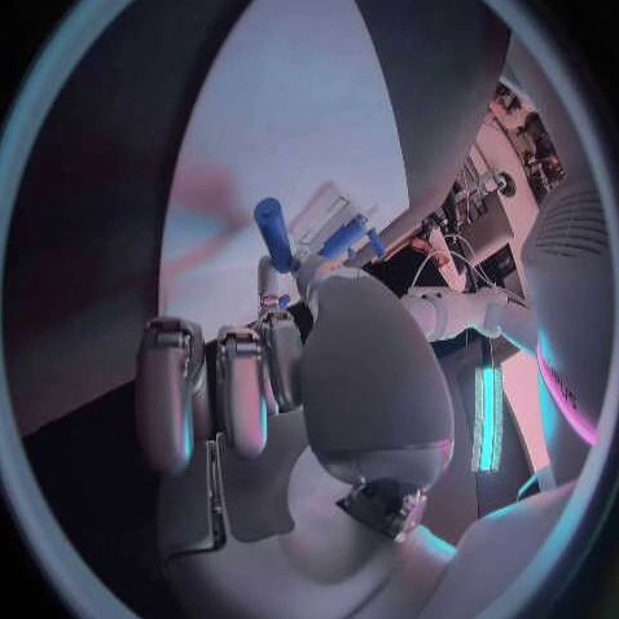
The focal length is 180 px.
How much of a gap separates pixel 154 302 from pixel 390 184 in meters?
0.272

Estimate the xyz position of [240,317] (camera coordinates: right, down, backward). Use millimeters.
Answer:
(-131, 13, -314)

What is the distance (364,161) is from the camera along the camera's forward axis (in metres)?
0.124

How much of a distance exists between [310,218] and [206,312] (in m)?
0.162

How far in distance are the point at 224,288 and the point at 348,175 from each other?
0.515 ft

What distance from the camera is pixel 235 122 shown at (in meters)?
0.055

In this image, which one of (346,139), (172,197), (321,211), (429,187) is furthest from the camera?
(429,187)

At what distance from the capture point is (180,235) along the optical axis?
3.39 inches

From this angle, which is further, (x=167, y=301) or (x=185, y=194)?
(x=167, y=301)

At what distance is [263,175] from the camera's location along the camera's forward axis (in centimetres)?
9.0

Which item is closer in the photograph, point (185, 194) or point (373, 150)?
point (185, 194)

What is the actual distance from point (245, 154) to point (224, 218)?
3.9 centimetres

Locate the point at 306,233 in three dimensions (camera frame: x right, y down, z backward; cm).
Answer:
(-0.3, -5.8, -16.0)

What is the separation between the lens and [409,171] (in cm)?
17.6

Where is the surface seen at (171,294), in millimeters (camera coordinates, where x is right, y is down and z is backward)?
(-122, -11, -125)

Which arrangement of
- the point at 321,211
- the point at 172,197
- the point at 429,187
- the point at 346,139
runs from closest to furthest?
the point at 172,197
the point at 346,139
the point at 321,211
the point at 429,187

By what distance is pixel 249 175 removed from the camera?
8.4cm

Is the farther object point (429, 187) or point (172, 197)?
point (429, 187)

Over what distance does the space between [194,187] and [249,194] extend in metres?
0.035

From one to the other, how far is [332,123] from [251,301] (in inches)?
9.42

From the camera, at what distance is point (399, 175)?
173 mm

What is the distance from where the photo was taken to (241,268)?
170mm

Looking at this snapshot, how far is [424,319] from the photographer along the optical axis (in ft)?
1.133
